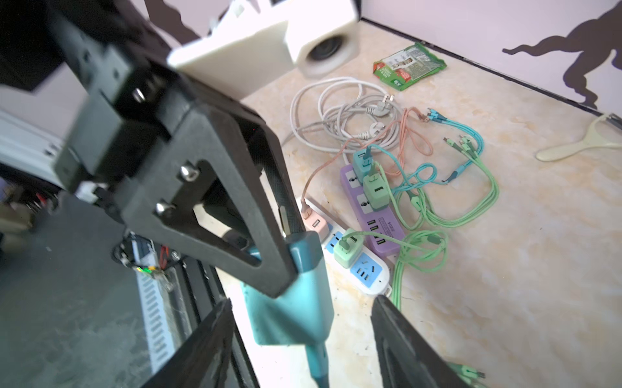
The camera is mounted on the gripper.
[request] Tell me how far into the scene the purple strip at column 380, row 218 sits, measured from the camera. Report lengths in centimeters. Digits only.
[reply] 34.5
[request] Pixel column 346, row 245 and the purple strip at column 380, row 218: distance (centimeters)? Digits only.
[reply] 10.1
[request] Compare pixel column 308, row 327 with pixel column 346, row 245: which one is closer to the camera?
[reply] pixel column 308, row 327
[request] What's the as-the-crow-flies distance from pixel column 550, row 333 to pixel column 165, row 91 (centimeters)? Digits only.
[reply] 44.6
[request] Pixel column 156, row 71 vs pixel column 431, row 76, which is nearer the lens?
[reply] pixel column 156, row 71
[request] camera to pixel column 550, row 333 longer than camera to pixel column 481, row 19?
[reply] No
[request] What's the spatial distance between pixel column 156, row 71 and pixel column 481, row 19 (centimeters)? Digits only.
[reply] 69.2
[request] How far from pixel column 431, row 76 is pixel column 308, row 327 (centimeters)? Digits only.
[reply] 60.8
